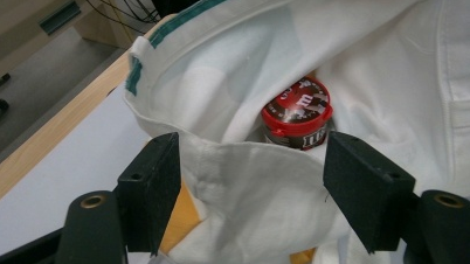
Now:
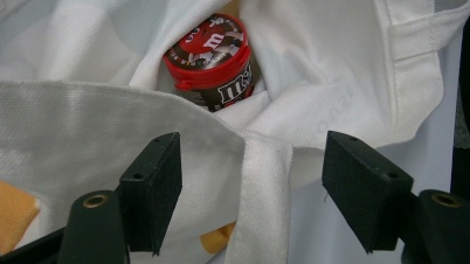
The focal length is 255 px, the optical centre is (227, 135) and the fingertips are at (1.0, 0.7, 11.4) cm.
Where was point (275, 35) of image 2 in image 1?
[345, 93]
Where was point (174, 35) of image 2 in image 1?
[273, 93]
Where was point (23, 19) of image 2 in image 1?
[166, 75]
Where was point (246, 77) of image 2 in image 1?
[323, 129]
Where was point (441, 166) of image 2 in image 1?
out of view
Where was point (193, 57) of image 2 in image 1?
[288, 112]
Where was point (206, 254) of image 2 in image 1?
out of view
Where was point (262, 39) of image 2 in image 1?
[336, 97]
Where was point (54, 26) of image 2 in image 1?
[185, 81]
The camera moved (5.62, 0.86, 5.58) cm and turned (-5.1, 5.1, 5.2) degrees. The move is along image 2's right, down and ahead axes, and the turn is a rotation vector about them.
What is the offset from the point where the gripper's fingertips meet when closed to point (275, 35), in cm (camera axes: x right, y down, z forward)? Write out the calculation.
In image 1: (345, 93)
Lens distortion: small
Corrected for the turn = (345, 93) rotated by (5.1, -5.1, -5.2) degrees = (315, 62)
Shift in x = 315 − 275 = 40 px
Pixels from centre = 315 − 227 = 88 px
Depth = (focal length × move right − pixels from centre × move ahead) / shift = (255 × 5.62 − 88 × 5.58) / 40 = (1433.1 − 491.04) / 40 = 942.06 / 40 = 23.6 cm
Right of the camera = (x − centre x) × depth / focal length = (275 − 227) × 23.6 / 255 = 4.4 cm
Down from the camera = (y − centre y) × depth / focal length = (35 − 135) × 23.6 / 255 = -9.3 cm
From the fingertips = (right, down, depth) − fingertips = (4.4, -9.3, 23.6) − (1.0, 0.7, 11.4) = (3.4, -10.0, 12.2) cm
If I closed now, would that point be between the fingertips? no
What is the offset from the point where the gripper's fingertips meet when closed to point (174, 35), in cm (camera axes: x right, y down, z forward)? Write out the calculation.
In image 1: (273, 93)
Lens distortion: small
Corrected for the turn = (273, 93) rotated by (5.1, -5.1, -5.2) degrees = (246, 67)
Shift in x = 246 − 174 = 72 px
Pixels from centre = 246 − 227 = 19 px
Depth = (focal length × move right − pixels from centre × move ahead) / shift = (255 × 5.62 − 19 × 5.58) / 72 = (1433.1 − 106.02) / 72 = 1327.08 / 72 = 18.4 cm
Right of the camera = (x − centre x) × depth / focal length = (174 − 227) × 18.4 / 255 = -3.8 cm
Down from the camera = (y − centre y) × depth / focal length = (35 − 135) × 18.4 / 255 = -7.2 cm
From the fingertips = (right, down, depth) − fingertips = (-3.8, -7.2, 18.4) − (1.0, 0.7, 11.4) = (-4.8, -7.9, 7.0) cm
If I closed now, would that point be between the fingertips? no
